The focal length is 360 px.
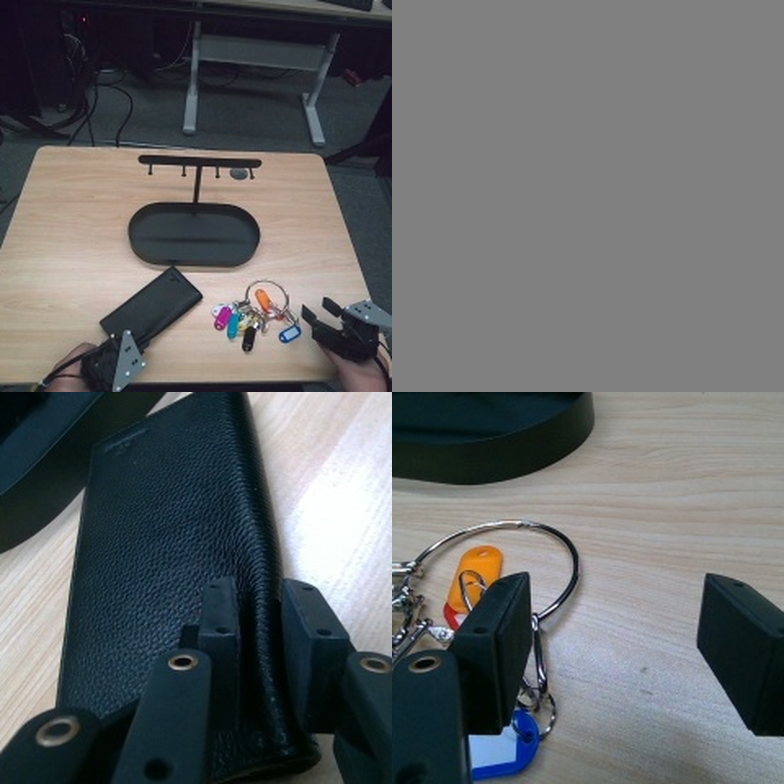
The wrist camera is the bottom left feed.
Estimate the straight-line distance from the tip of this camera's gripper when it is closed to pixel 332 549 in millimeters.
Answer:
43

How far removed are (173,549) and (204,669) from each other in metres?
0.078

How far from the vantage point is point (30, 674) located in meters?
0.170

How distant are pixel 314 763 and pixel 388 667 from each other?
31 mm

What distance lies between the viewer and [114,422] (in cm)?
22.6

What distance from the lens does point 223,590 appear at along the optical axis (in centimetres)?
9.4

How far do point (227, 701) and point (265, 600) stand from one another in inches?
1.37

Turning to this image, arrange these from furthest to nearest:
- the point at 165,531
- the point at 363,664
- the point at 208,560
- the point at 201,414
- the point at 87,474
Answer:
the point at 87,474
the point at 201,414
the point at 165,531
the point at 208,560
the point at 363,664

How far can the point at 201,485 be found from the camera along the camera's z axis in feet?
0.503

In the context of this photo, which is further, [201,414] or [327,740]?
[201,414]

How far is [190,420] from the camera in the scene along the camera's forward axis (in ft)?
0.598

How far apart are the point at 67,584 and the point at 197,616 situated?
0.106m

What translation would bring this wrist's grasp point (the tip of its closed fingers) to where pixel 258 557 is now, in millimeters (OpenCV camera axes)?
(1, -12, 0)

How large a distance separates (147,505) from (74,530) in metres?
0.066

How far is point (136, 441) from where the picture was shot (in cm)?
19.6

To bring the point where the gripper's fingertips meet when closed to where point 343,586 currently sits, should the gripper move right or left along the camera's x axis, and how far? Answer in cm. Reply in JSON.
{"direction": "right", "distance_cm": 3.4}

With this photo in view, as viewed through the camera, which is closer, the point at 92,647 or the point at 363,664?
the point at 363,664

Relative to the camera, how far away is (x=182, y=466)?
168 mm

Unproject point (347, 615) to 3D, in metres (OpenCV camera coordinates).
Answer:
(0.052, 0.009, 0.117)

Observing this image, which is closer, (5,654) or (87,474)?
(5,654)

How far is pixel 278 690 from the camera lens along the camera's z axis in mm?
86

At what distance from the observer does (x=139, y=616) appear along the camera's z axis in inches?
4.97

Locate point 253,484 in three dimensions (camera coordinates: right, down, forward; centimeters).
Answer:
(2.3, -4.1, 13.7)

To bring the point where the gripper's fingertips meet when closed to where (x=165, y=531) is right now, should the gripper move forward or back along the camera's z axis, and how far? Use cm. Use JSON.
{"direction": "forward", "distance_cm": 3.8}

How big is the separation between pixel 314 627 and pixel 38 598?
162 mm

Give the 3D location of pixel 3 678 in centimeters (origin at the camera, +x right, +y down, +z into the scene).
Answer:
(-9.1, 4.3, 17.6)

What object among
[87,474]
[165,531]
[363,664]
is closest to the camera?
[363,664]
